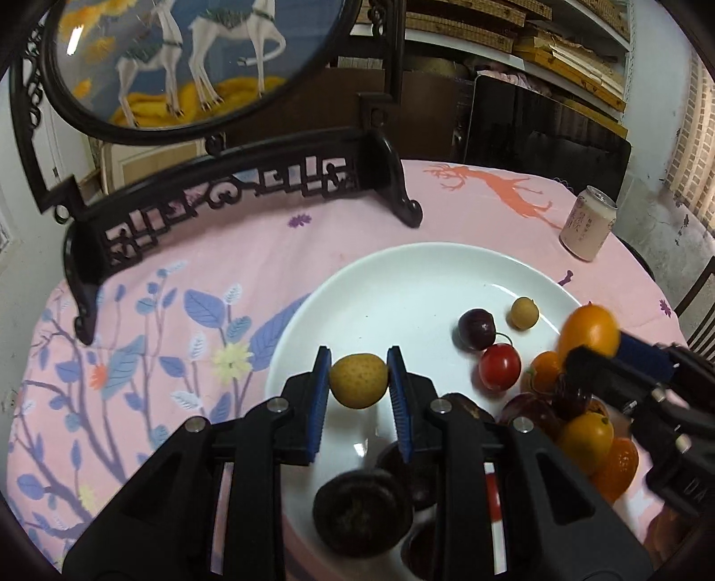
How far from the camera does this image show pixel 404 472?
0.342 ft

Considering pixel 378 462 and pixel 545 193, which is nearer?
pixel 378 462

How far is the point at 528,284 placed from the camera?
20.5cm

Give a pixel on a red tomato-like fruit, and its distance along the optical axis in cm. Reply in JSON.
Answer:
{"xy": [499, 367], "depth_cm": 14.7}

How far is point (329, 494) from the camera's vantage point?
8.7 centimetres

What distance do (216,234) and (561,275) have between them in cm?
38.8

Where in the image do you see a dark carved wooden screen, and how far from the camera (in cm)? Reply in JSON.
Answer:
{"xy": [224, 188], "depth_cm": 24.1}

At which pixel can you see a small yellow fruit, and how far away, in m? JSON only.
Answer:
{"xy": [359, 380], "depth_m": 0.104}

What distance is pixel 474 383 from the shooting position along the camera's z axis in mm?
165

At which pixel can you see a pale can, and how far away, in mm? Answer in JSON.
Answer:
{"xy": [588, 224], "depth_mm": 250}

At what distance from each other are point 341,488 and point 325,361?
0.06 m

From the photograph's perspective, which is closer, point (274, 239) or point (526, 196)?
point (274, 239)

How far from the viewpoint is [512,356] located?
148 mm

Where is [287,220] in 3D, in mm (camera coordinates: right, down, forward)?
(-78, -70, 292)

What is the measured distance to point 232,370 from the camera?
16.5 cm

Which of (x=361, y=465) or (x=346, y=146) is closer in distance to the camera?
(x=361, y=465)

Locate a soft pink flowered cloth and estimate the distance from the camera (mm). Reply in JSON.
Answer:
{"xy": [179, 277], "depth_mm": 218}

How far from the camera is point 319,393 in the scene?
0.298 feet

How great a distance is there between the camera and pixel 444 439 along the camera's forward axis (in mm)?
66

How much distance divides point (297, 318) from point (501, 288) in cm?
16.7

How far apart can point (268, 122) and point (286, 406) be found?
997 mm

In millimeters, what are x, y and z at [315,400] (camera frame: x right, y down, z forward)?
(-14, 39, 86)

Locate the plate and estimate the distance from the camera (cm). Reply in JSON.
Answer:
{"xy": [402, 268], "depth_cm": 20.7}
